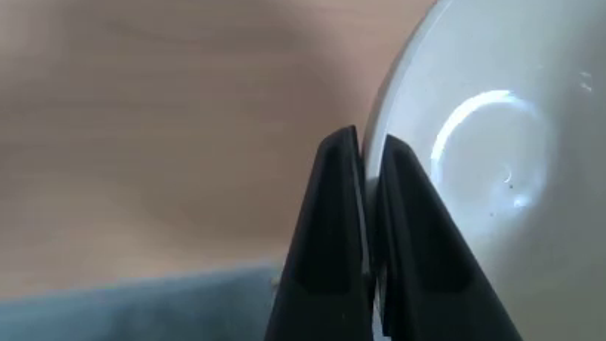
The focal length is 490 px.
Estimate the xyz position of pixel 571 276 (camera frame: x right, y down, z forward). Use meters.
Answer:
(0.088, 0.035, 0.153)

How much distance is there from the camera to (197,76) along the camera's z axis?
8.39 inches

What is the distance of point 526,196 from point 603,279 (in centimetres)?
3.5

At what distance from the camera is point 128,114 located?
19.7 cm

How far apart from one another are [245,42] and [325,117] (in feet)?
0.169

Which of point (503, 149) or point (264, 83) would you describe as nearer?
point (503, 149)

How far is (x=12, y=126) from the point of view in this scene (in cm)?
18.0

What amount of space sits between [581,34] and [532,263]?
7.5cm

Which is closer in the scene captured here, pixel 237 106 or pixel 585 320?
pixel 585 320

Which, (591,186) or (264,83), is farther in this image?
(264,83)

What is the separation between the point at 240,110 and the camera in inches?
8.54

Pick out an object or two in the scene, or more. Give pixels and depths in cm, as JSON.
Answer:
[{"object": "bowl", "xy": [599, 150], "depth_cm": 15.4}]

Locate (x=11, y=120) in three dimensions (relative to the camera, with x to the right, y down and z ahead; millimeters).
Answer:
(-106, -18, 180)

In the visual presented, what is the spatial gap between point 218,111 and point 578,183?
14.4 cm

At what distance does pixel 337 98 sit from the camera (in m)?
0.238

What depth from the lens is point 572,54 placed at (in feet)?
0.479

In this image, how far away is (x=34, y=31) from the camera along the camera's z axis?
19.3 cm

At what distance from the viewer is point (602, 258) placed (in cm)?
15.0
